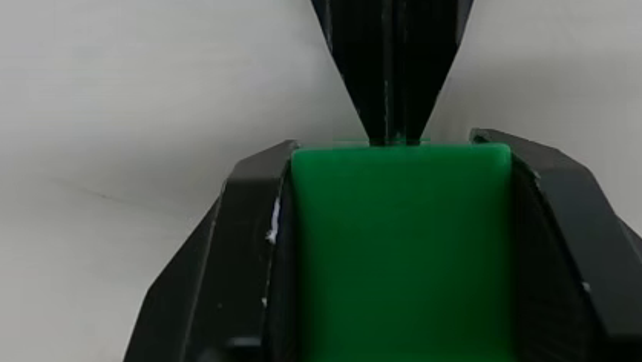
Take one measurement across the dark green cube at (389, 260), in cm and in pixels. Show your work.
True size ≈ 2.7 cm
Edge pixels: (300, 263), (509, 258)
Apparent size = √((509 - 300)² + (263 - 258)²) = 209 px
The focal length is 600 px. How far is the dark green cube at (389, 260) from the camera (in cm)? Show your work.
Depth = focal length × true size / apparent size = 600 × 2.7 / 209 = 7.8 cm
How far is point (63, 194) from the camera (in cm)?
10.1
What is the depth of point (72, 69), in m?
0.103
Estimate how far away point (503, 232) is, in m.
0.077
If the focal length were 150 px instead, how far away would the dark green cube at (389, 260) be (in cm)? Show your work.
Depth = focal length × true size / apparent size = 150 × 2.7 / 209 = 1.9 cm
